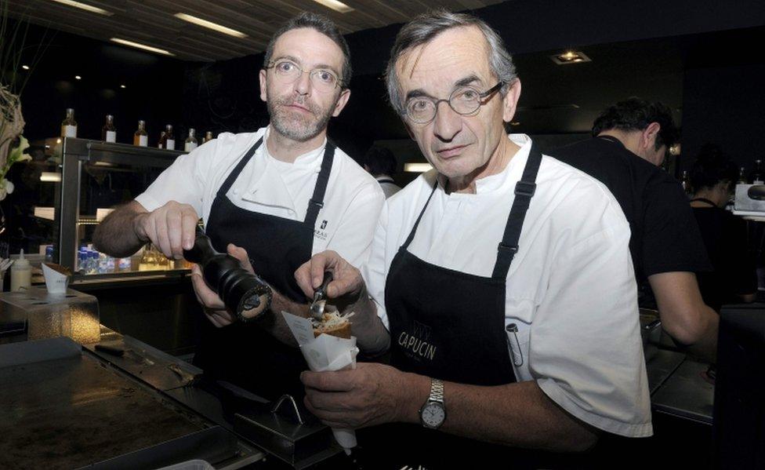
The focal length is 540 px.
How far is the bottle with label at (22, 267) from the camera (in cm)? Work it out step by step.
Opposite edges: (21, 249), (20, 290)
True size ~ 23.0 cm
Apparent size = sqrt((21 - 20)**2 + (290 - 249)**2) = 41 px
Depth = focal length * true size / apparent size = 540 * 23.0 / 41 = 302.9 cm
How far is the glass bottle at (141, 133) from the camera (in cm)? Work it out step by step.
Opposite edges: (141, 119), (141, 146)
True size ~ 22.5 cm
Apparent size = 146 - 119 = 27 px
Depth = focal length * true size / apparent size = 540 * 22.5 / 27 = 450.0 cm
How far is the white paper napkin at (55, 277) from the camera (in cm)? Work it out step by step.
Opposite edges: (54, 263), (54, 295)
True size ~ 13.0 cm
Apparent size = 295 - 263 = 32 px
Depth = focal length * true size / apparent size = 540 * 13.0 / 32 = 219.4 cm
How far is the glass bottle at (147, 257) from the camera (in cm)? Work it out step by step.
Opposite edges: (147, 244), (147, 270)
True size ~ 21.5 cm
Apparent size = 270 - 244 = 26 px
Depth = focal length * true size / apparent size = 540 * 21.5 / 26 = 446.5 cm
